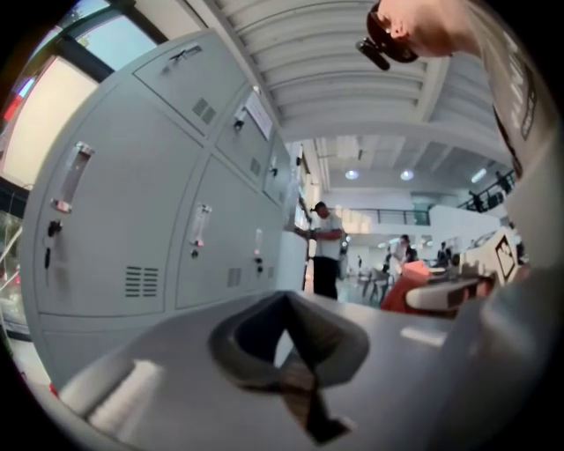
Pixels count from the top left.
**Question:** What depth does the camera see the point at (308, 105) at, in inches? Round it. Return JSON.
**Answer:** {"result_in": 53}

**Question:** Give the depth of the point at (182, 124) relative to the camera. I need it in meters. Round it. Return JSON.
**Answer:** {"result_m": 0.23}

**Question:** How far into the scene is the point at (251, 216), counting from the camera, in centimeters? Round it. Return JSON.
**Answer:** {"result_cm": 53}

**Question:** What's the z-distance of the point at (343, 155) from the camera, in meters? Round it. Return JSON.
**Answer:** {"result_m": 4.89}

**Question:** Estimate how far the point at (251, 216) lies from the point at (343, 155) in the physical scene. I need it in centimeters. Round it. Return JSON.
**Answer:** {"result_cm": 586}

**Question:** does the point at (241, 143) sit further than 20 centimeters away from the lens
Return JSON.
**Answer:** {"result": true}

